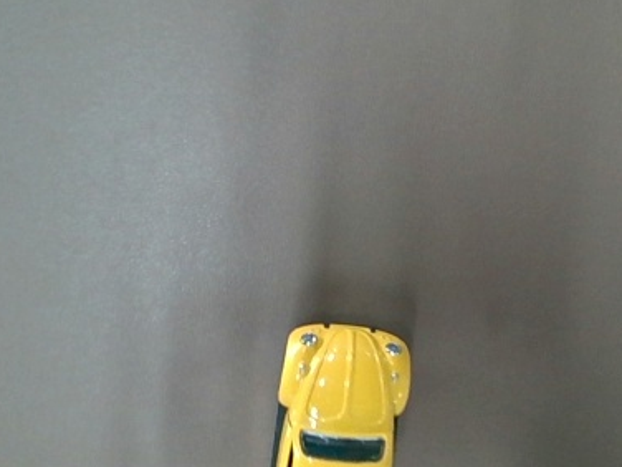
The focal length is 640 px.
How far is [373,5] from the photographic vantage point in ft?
0.80

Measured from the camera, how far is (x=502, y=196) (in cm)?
24.8

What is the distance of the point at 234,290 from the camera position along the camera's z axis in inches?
9.69

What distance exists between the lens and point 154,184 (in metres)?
0.24

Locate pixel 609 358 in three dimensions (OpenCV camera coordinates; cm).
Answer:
(12.2, 5.1, 25.1)

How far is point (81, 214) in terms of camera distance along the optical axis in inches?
9.59

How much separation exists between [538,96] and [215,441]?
0.603 feet

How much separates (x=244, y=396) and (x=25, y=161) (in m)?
0.12

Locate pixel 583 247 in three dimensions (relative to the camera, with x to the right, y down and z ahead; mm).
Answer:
(109, 6, 250)

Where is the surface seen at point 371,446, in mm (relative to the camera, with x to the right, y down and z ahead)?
(21, 74, 220)

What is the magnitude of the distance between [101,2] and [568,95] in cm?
18.0

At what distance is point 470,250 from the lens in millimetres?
248

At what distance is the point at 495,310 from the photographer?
9.82 inches

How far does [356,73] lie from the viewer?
245mm

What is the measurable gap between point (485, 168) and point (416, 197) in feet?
0.10

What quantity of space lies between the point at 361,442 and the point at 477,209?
0.10 m

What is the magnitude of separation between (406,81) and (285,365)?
0.380 ft

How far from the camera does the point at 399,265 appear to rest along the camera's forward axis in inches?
9.76
